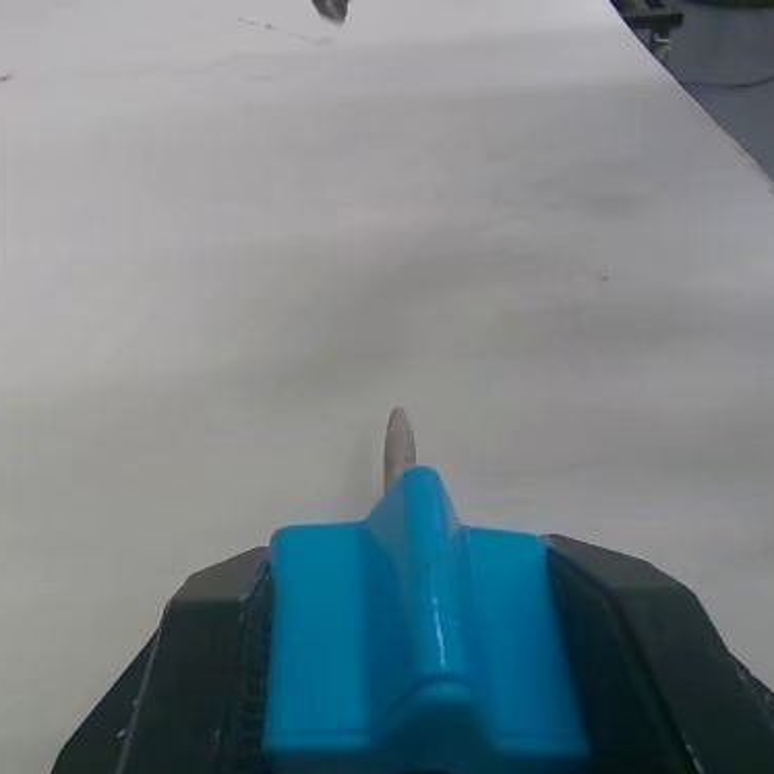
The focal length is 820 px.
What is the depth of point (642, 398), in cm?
13.9
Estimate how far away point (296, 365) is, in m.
0.149
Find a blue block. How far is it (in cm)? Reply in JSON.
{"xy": [423, 677], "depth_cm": 7.0}
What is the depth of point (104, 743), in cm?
6.6
